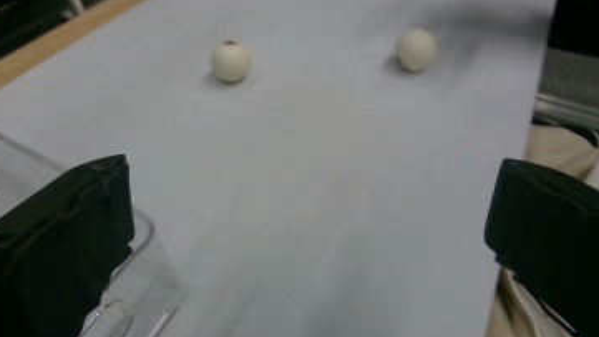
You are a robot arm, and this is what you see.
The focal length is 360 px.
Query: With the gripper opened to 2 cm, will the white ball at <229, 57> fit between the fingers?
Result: nope
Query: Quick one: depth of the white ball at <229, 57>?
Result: About 0.352 m.
